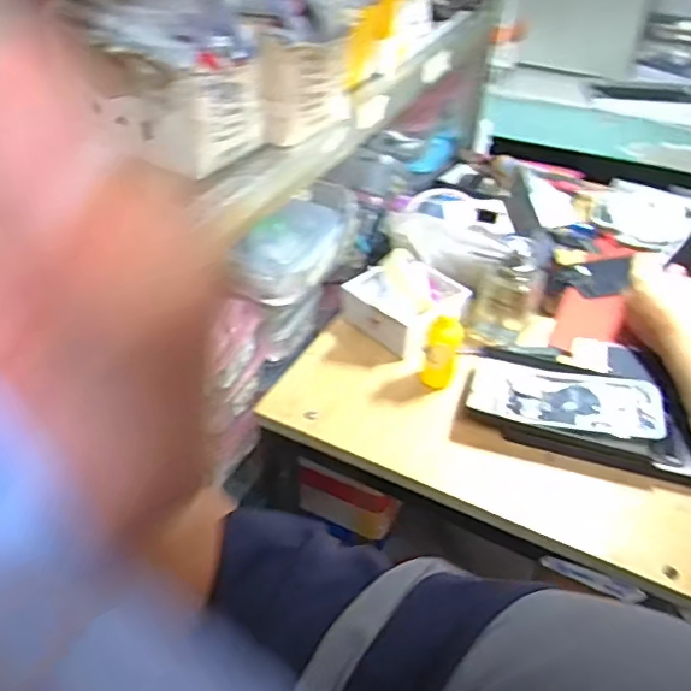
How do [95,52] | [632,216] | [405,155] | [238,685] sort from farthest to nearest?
[405,155]
[632,216]
[95,52]
[238,685]

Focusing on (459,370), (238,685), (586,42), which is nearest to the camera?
(238,685)

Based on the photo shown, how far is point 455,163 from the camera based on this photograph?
3.417 feet

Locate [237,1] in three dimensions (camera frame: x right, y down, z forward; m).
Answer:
(-0.080, -0.255, 0.502)

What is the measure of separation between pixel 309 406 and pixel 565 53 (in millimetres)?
871

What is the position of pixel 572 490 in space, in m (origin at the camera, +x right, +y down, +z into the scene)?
(0.202, 0.129, 0.603)

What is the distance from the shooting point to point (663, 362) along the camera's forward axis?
646 mm

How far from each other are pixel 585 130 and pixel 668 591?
0.64 metres

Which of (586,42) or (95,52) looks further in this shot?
(586,42)

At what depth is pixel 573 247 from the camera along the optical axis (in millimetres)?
855

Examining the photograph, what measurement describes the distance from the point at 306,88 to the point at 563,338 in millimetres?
409

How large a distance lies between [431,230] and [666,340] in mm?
279

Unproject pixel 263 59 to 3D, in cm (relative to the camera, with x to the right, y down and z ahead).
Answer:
(-6.8, -23.5, 55.7)

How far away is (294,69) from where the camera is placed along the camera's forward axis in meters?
0.56

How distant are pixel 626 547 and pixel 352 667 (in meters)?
0.40

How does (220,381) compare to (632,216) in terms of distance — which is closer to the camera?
(220,381)

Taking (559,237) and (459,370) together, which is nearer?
(459,370)

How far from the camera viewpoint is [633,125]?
0.93 metres

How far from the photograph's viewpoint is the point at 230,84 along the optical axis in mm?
520

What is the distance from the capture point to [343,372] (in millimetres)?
713

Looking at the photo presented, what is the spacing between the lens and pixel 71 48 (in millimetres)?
542

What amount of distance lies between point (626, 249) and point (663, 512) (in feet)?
1.14

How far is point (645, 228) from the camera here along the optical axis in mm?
830
